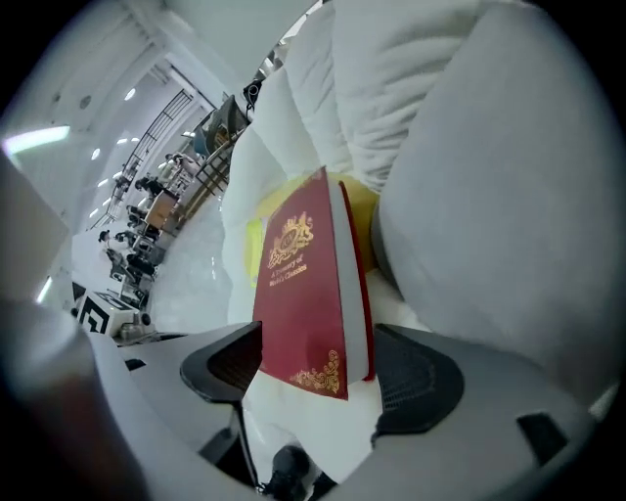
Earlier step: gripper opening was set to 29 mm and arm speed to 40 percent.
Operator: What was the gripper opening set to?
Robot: The gripper opening was set to 29 mm.
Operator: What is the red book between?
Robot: The red book is between the two dark gripper fingers.
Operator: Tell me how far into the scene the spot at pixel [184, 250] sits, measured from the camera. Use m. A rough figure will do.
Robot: 1.64
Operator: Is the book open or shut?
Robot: The book looks shut.
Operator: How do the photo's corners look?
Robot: The corners are black, with the scene fading into dark edges.
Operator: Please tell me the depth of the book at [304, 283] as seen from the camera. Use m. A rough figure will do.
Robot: 0.12
